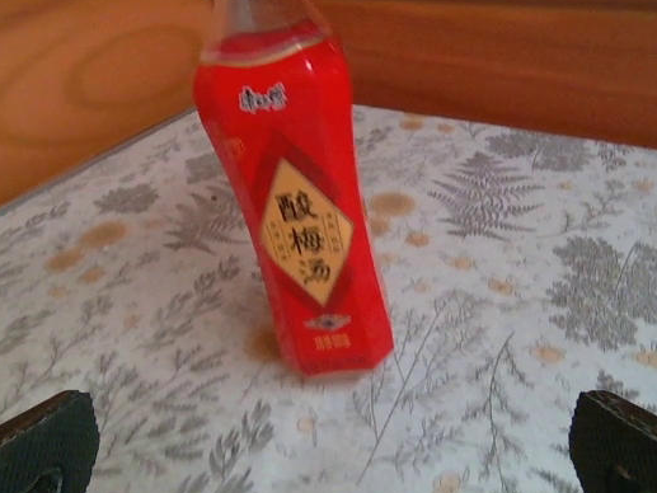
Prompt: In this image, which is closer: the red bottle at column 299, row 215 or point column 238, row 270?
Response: The red bottle at column 299, row 215

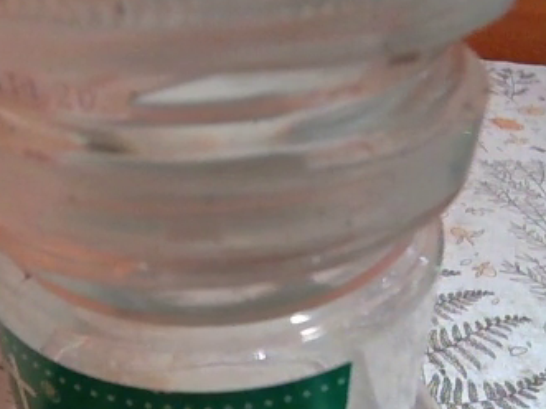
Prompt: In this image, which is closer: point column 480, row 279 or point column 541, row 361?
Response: Point column 541, row 361

